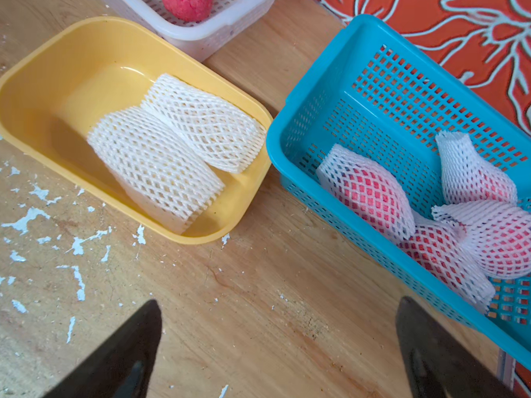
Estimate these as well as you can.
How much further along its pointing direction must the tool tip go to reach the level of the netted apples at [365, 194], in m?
0.178 m.
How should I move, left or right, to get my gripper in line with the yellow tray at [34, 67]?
Left.
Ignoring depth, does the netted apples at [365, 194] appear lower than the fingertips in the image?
No.
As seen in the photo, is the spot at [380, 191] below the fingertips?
No.
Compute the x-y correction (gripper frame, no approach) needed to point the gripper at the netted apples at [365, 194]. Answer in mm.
89 mm right, 68 mm down.
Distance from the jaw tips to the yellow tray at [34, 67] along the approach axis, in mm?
199 mm.
